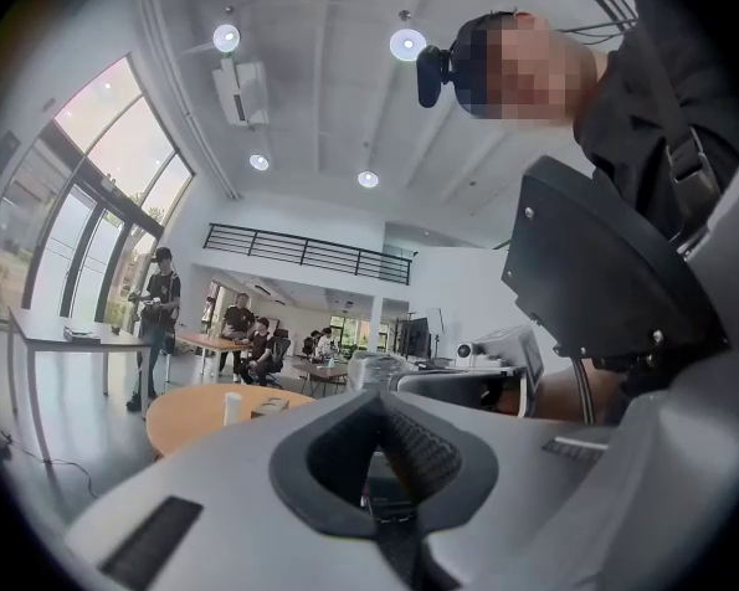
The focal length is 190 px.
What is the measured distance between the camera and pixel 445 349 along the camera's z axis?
11.352 ft

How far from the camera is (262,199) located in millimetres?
5664

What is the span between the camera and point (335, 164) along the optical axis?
5687 millimetres

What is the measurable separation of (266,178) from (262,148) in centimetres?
124.1

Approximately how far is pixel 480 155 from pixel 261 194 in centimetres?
732.7

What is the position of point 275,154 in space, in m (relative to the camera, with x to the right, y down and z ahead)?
(-3.158, -4.614, 4.930)

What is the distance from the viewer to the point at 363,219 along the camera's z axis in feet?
20.49

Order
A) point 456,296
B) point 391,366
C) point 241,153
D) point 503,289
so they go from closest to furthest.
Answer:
point 391,366 < point 503,289 < point 456,296 < point 241,153

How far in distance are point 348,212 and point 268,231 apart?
2711 millimetres

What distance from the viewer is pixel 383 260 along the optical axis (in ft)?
20.20

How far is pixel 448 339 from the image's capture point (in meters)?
3.40

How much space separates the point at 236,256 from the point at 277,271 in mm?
1511

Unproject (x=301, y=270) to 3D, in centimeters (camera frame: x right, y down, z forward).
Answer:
(-202.8, -75.1, 536.4)

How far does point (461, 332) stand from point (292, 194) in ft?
21.71

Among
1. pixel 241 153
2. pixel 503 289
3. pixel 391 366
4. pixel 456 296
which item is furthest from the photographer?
pixel 241 153

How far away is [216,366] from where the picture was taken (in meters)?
2.46

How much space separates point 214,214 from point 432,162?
7625 mm

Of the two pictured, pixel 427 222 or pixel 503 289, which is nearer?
pixel 503 289

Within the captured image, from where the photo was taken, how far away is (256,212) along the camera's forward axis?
5545 millimetres

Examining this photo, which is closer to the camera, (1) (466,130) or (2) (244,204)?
(1) (466,130)

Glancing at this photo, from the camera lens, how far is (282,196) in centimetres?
579.5

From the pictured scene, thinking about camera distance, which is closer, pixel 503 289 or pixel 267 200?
pixel 503 289

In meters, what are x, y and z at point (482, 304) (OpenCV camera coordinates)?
(1.807, 0.156, 2.703)
